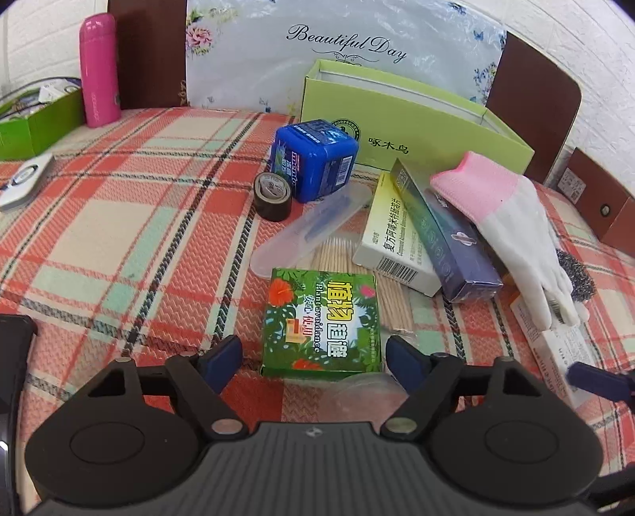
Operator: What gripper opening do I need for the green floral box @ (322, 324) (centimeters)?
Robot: 6.1 cm
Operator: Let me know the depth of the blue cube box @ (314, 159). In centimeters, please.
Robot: 21.9 cm
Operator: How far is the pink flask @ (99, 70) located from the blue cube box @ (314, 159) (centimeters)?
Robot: 39.8 cm
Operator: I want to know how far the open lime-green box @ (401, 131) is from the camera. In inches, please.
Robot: 10.8 in
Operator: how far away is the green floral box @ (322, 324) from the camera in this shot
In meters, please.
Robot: 0.152 m
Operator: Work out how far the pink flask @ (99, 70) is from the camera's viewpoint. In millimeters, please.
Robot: 281 mm
